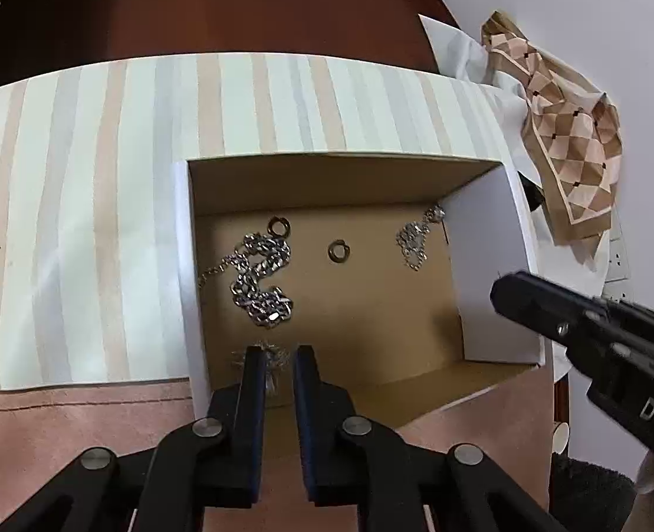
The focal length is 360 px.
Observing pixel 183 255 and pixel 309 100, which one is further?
pixel 309 100

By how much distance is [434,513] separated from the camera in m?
0.068

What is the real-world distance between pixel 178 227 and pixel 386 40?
1032 mm

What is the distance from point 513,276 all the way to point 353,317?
103mm

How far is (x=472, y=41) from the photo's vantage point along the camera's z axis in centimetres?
67.1

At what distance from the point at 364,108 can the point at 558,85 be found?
701mm

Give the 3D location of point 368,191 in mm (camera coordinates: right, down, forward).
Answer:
(25, -43, 206)

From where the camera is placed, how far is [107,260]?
6.90 inches

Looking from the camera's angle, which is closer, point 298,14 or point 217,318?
point 217,318

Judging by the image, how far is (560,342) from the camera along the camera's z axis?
4.77 inches

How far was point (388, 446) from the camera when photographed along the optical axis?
2.92 inches

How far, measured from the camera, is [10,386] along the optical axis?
138 millimetres

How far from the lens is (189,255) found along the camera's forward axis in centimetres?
12.6

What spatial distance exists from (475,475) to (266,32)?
964mm

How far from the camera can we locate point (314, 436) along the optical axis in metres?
0.079

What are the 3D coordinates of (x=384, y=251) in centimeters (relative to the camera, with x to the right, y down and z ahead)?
(3.7, -0.9, 23.4)

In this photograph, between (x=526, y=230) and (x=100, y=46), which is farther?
(x=100, y=46)
